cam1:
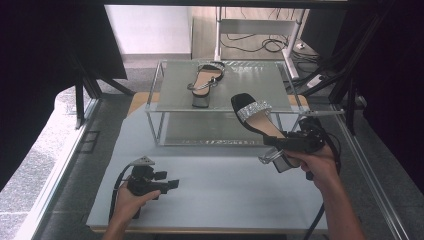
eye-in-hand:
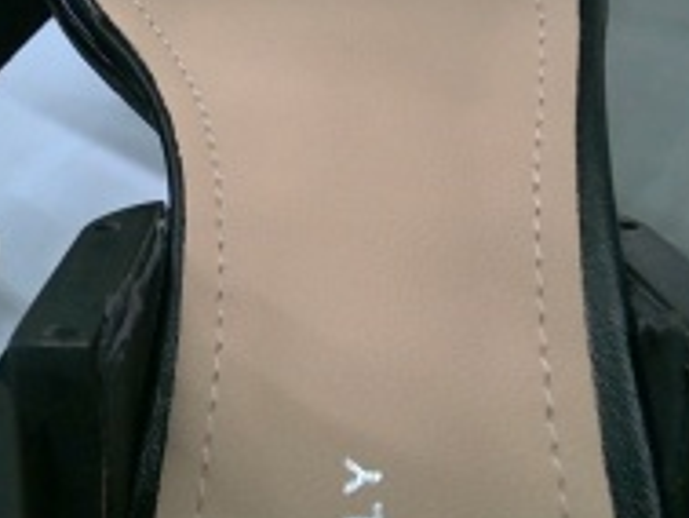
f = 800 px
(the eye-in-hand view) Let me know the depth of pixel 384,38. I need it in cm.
roughly 8.5 centimeters
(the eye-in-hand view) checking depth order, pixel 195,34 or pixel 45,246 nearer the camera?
pixel 195,34
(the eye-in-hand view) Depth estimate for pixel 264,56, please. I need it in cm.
roughly 8.8 centimeters
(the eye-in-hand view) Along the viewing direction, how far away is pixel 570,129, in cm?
roughly 7.9 centimeters
